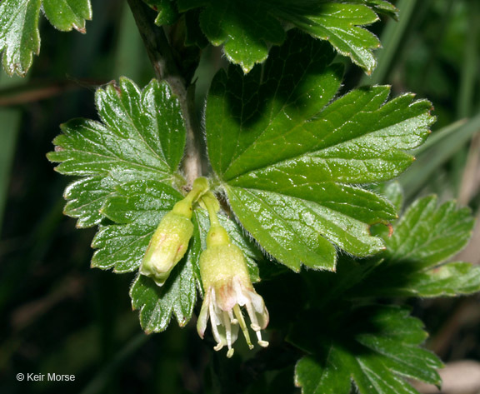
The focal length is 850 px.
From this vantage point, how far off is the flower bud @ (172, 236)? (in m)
0.070m
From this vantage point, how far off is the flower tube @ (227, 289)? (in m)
0.071m
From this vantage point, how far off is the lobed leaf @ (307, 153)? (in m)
0.077m
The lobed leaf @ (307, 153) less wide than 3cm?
yes
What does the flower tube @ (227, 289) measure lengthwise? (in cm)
1.4cm
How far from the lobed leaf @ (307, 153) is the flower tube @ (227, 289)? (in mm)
15mm
